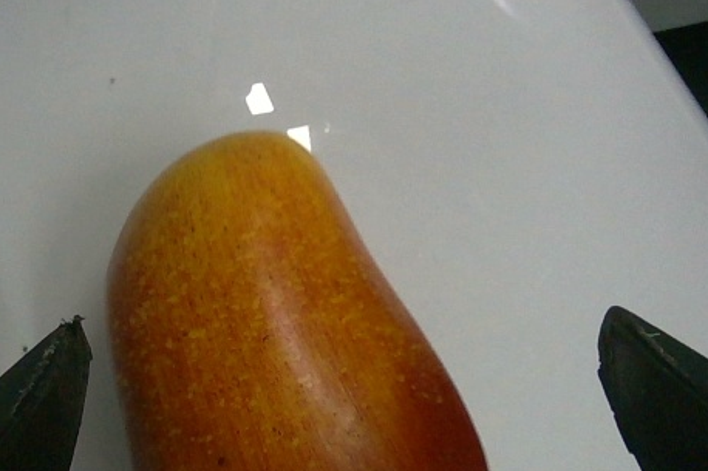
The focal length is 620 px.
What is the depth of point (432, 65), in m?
0.209
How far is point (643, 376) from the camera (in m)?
0.088
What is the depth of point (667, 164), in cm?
21.7
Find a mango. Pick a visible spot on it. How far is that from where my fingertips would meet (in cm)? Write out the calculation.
Where the fingertips would meet: pixel (341, 346), depth ≈ 10.0 cm
Mango: pixel (299, 426), depth ≈ 9.6 cm
Ahead = object depth − fingertip depth = 9.6 − 10.0 = -0.4 cm
Right of the fingertips ≈ -0.7 cm
Down from the fingertips ≈ 1.2 cm
Straight-line distance = √(ahead² + right² + down²) = √((-0.4)² + (-0.7)² + 1.2²) = 1.4 cm
